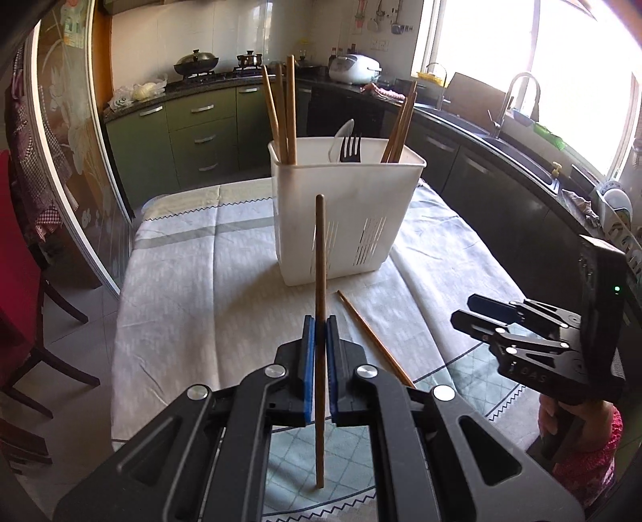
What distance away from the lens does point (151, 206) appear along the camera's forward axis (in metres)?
0.383

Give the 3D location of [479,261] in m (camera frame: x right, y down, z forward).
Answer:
(0.276, -0.003, 0.362)

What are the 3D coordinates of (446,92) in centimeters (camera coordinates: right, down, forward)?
(74.7, -100.0, 104.4)

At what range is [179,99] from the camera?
1077 mm

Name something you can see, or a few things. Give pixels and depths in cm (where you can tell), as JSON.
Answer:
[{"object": "pale spoon", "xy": [340, 137], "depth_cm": 22.7}, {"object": "wooden chopstick", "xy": [319, 257]}, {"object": "tablecloth", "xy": [192, 288], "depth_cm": 27.9}]

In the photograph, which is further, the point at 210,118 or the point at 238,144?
the point at 238,144

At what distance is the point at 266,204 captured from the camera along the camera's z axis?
40.4 cm

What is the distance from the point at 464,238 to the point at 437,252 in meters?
0.089

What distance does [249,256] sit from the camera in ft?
1.062

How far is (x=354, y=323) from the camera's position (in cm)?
27.1

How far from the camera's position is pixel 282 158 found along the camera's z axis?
17.6 centimetres

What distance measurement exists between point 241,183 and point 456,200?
81.5 centimetres

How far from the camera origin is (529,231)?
0.622m

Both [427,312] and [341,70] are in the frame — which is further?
[341,70]

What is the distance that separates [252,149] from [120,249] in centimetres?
116.5

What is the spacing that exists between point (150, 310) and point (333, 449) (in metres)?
0.257

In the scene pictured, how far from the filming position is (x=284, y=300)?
11.12 inches
